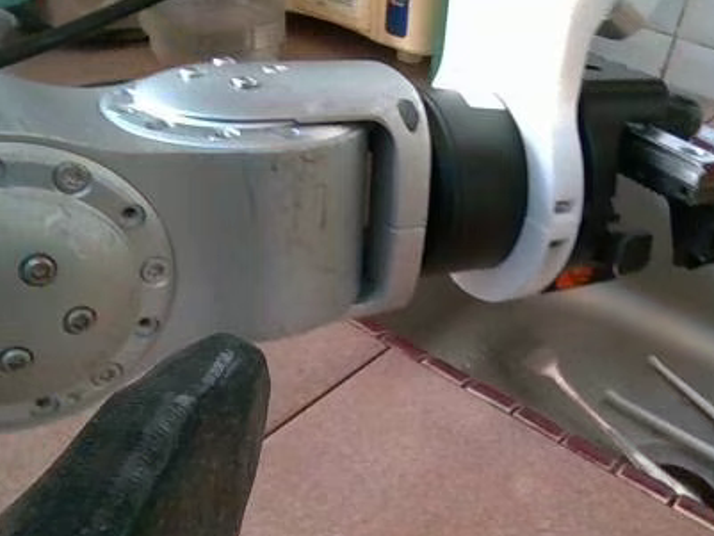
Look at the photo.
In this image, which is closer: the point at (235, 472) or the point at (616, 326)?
The point at (235, 472)
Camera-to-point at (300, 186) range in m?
0.129 m
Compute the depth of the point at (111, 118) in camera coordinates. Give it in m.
0.125 m
